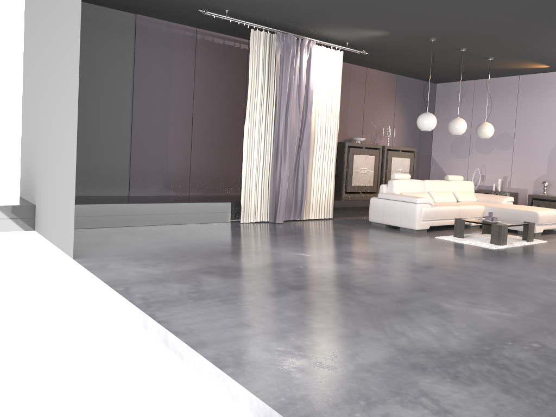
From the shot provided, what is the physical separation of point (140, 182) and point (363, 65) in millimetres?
5292

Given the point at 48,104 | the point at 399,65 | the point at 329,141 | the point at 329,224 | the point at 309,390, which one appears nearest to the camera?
the point at 309,390

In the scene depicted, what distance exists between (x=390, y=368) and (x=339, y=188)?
724 centimetres

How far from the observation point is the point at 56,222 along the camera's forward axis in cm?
478

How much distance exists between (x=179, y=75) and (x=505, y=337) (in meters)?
6.13

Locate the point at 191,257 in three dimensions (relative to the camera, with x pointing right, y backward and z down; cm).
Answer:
(-83, -464, 70)

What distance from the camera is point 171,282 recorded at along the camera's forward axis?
3716 mm

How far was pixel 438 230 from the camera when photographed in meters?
7.58

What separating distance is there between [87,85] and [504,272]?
5.79m

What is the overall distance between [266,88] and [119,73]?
2.17 metres

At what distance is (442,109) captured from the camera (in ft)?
37.8

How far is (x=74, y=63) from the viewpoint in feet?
14.1

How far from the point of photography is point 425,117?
7.51m

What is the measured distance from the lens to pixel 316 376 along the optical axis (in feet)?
7.36

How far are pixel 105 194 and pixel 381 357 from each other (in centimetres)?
555

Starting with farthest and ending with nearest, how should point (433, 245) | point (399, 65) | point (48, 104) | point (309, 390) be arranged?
point (399, 65), point (433, 245), point (48, 104), point (309, 390)

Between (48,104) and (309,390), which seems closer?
(309,390)

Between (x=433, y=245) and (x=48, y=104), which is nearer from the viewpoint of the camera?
(x=48, y=104)

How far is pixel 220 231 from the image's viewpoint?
6.32 m

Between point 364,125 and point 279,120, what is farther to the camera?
point 364,125

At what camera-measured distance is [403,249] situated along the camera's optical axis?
5.71 metres

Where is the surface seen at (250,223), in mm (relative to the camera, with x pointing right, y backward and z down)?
(-406, -7129, 582)

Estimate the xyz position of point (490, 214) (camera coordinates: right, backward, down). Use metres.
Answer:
(3.01, -6.81, 0.42)
